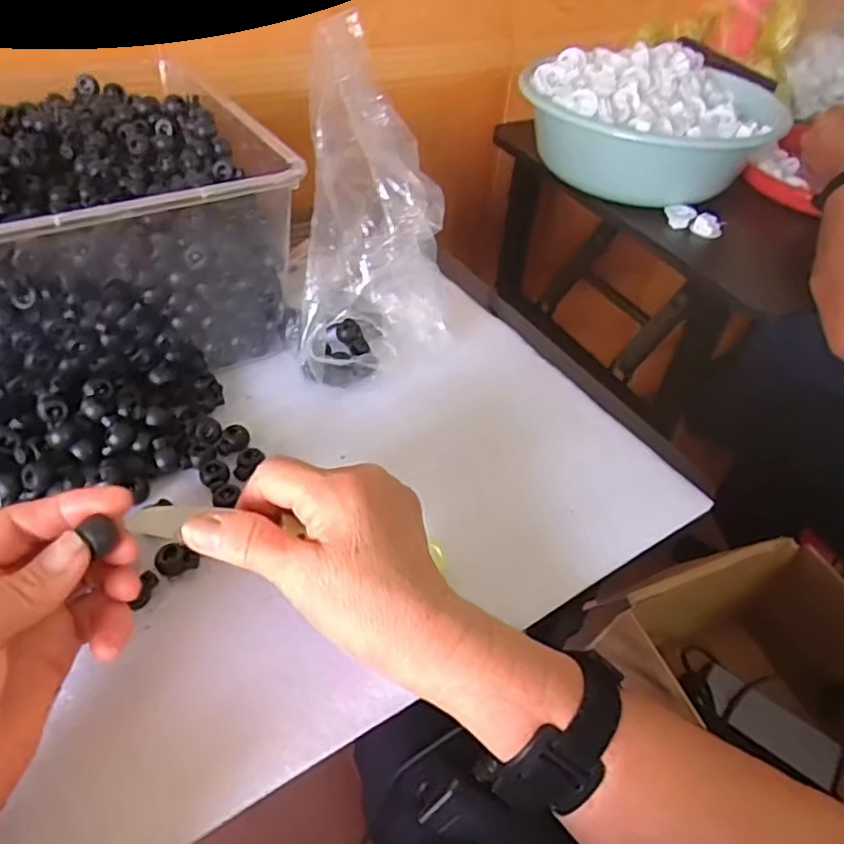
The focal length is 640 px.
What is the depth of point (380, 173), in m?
0.392
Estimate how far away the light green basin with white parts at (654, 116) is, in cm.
74.0
